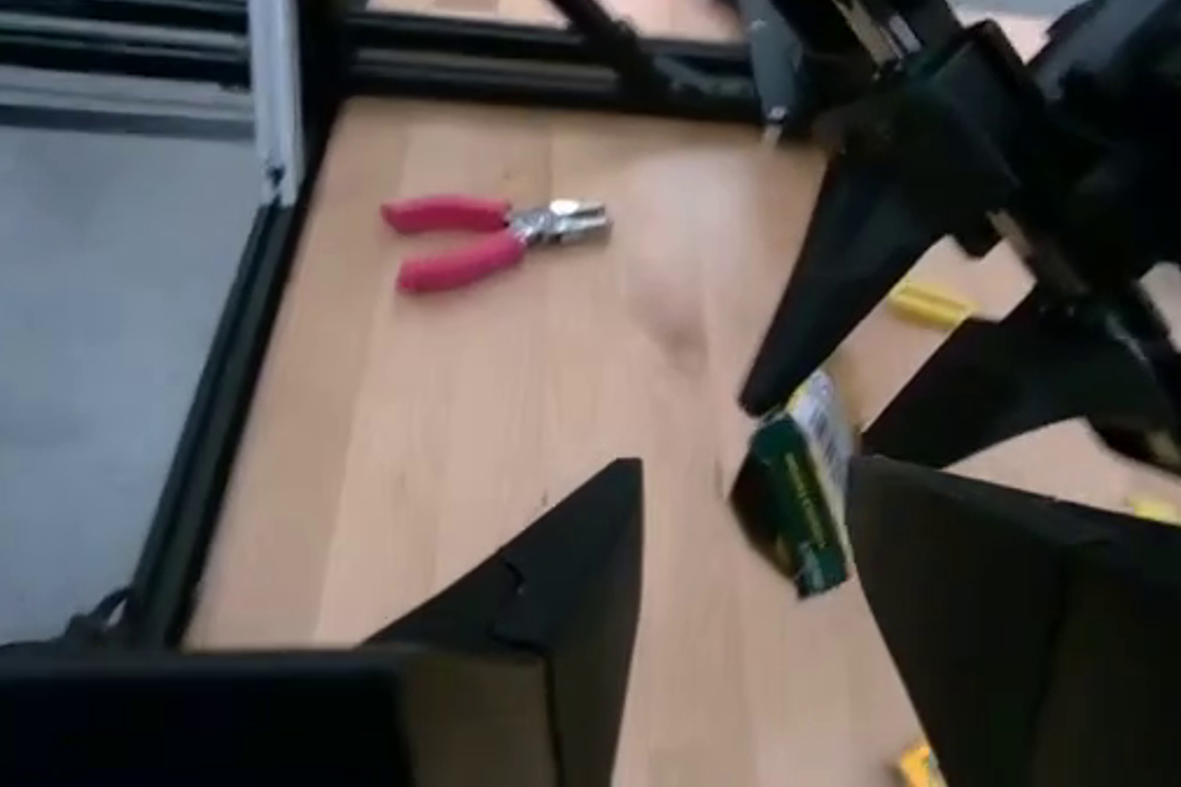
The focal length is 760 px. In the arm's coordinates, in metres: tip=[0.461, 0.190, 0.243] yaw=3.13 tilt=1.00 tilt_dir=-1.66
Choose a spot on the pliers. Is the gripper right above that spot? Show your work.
Pliers: at (563, 223)
Where the gripper would land: (630, 773)
Error right in the picture ≈ -0.055 m
Error up in the picture ≈ 0.296 m
Picture right, in the arm's axes = (cos(yaw), sin(yaw)) = (cos(3.13), sin(3.13)) = (-1.000, 0.012)
Picture up, in the arm's axes = (-sin(yaw), cos(yaw)) = (-0.012, -1.000)
Move = error right × picture right + error up × picture up = -0.055 × (-1.000, 0.012) + 0.296 × (-0.012, -1.000) = (0.051, -0.297) m
Goal = tip + move = (0.461, 0.190) + (0.051, -0.297) = (0.512, -0.107) m
Distance to move = √(0.051² + (-0.297)²) = 0.301 m
Lined up (within 0.02 m)? 0.301 ≥ 0.02, so no
